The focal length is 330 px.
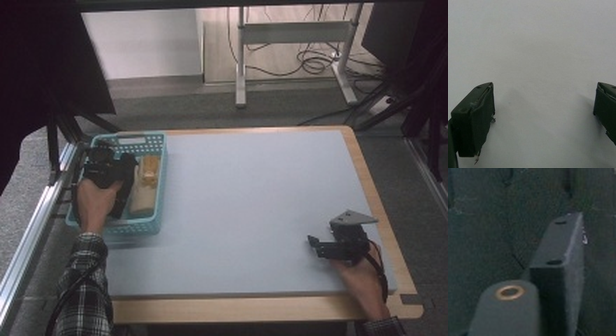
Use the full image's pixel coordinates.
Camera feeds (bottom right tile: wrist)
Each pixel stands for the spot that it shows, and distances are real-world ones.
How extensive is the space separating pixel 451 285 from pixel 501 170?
0.052m

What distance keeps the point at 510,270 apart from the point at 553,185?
0.134 ft

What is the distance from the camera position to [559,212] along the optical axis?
141mm

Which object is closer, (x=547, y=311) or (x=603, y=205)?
(x=547, y=311)

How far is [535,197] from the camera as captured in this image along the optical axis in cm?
14.2

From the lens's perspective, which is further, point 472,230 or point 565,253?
point 472,230

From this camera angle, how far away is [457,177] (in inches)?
5.94

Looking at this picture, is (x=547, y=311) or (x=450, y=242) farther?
(x=450, y=242)

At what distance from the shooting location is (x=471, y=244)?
0.142 m

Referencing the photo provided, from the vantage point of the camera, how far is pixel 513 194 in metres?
0.143

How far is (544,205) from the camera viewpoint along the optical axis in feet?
0.464

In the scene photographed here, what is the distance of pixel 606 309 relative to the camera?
0.442 ft

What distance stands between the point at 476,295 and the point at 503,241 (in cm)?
2.4

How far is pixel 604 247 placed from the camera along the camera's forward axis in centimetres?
14.2

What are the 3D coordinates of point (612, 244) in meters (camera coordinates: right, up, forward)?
(0.036, 0.003, 0.144)

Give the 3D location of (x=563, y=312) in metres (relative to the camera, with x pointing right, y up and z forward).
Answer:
(0.008, -0.015, 0.082)
